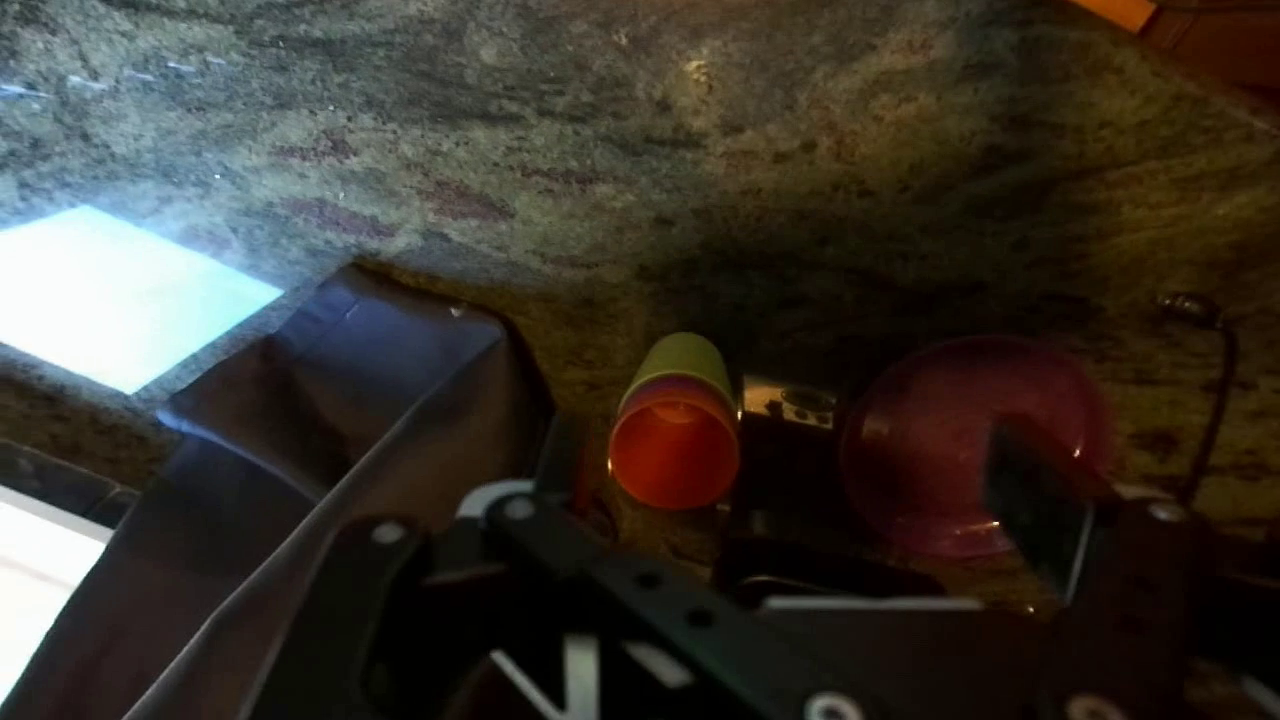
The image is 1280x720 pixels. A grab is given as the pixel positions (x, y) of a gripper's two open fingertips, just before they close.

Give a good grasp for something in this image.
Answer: [[605, 424], [750, 444]]

